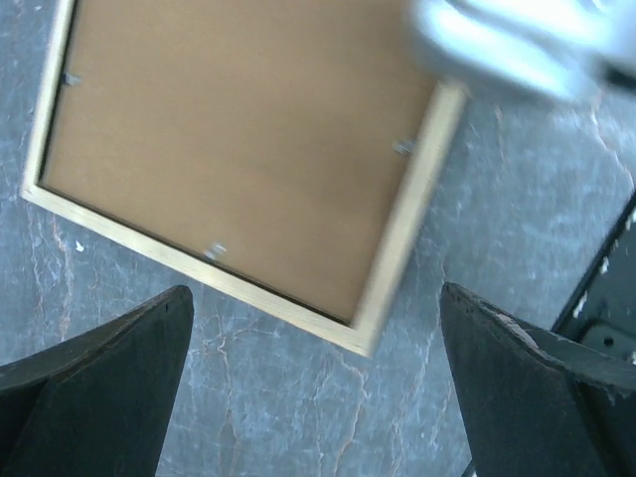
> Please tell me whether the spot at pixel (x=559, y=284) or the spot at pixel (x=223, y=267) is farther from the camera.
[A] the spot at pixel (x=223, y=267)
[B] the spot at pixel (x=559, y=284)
[A] the spot at pixel (x=223, y=267)
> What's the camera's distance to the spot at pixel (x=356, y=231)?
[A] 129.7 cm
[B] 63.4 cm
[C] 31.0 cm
[C] 31.0 cm
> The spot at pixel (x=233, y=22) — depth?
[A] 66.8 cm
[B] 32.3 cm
[B] 32.3 cm
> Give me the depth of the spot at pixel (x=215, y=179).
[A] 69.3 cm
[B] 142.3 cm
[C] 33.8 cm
[C] 33.8 cm
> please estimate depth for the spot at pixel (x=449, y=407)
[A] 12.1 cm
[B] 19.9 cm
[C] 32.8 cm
[C] 32.8 cm
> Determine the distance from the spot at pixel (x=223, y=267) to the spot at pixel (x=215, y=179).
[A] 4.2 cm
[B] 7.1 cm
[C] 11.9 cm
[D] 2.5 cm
[B] 7.1 cm
